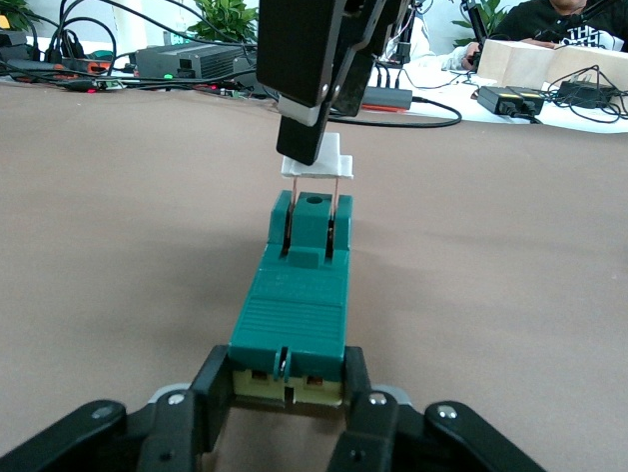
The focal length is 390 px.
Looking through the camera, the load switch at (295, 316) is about 0.154 m away.
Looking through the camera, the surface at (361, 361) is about 0.144 m away.
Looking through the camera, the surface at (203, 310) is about 0.198 m away.
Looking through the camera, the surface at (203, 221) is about 0.277 m away.
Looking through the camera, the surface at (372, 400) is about 0.115 m away.
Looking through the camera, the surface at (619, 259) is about 0.260 m away.
